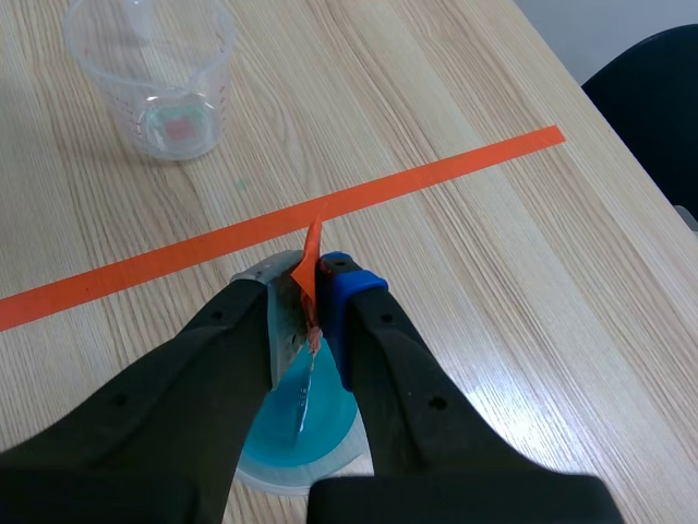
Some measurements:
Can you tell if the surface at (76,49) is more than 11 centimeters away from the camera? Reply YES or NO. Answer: YES
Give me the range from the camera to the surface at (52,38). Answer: 34 centimeters
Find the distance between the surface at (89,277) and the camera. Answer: 28 centimeters
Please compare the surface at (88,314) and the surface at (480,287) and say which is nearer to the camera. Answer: The surface at (88,314)
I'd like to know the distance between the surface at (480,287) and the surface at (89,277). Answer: 28 centimeters
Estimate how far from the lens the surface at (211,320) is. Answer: 9 centimeters
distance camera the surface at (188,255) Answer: 29 centimeters
